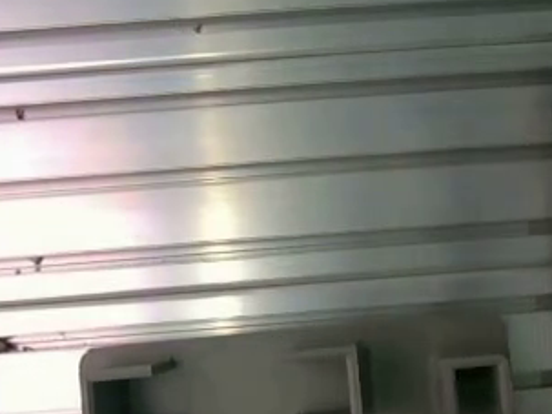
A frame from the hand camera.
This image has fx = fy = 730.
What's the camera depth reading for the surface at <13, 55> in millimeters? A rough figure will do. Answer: Close to 401 mm.
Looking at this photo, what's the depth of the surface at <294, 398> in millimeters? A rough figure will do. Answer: Its depth is about 356 mm.
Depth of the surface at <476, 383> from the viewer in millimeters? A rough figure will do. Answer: Looks like 342 mm.
